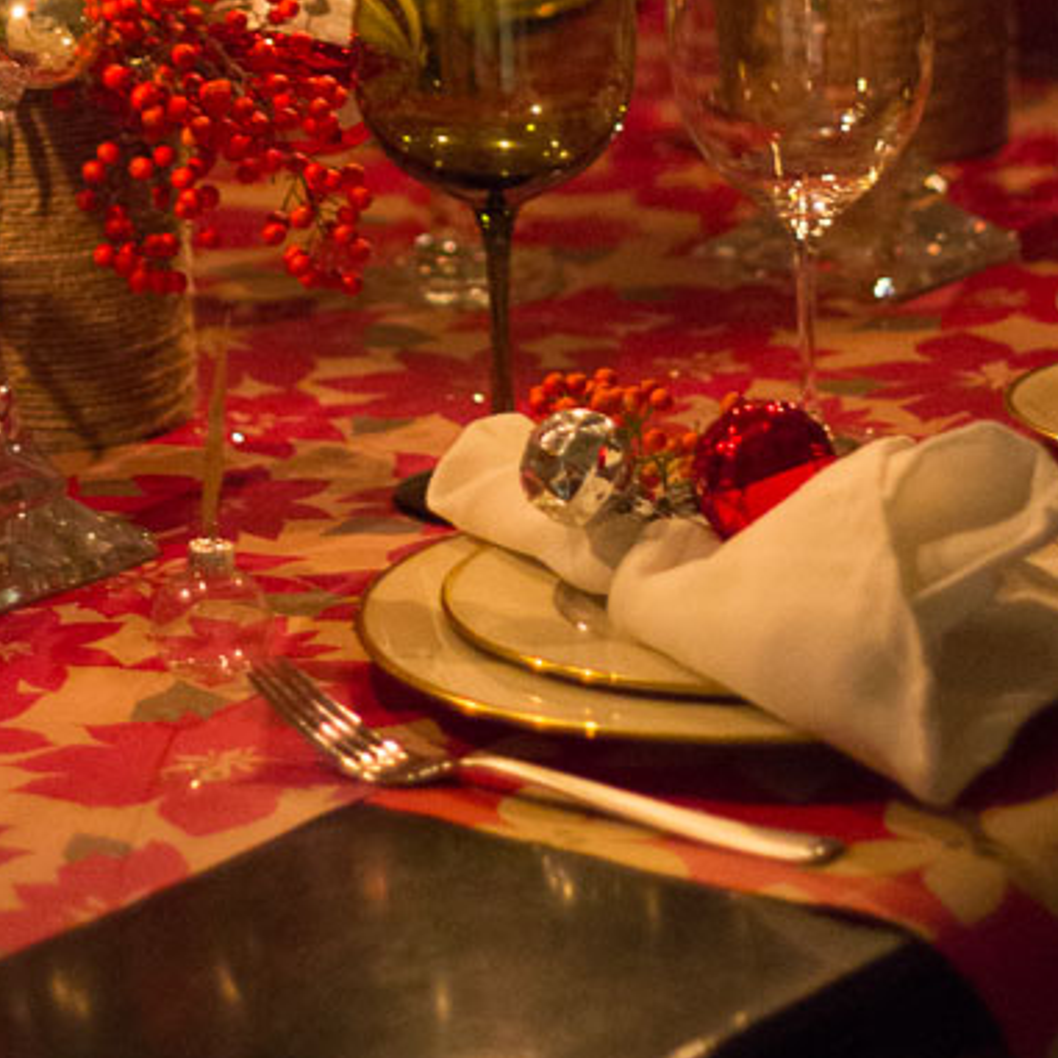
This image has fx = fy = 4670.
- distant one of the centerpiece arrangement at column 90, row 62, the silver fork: the centerpiece arrangement
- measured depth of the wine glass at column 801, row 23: 135 cm
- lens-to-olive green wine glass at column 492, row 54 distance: 134 cm
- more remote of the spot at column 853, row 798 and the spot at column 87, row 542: the spot at column 87, row 542
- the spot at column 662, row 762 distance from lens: 118 cm
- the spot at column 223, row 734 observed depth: 122 cm
